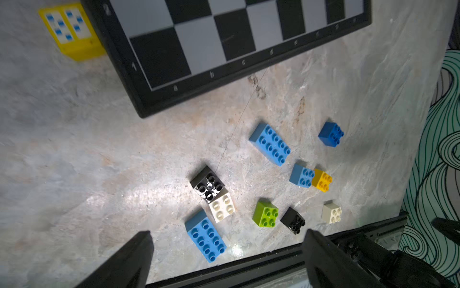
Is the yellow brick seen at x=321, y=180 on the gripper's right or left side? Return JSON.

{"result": "right"}

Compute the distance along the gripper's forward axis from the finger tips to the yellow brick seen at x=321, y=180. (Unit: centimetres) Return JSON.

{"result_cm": 18.0}

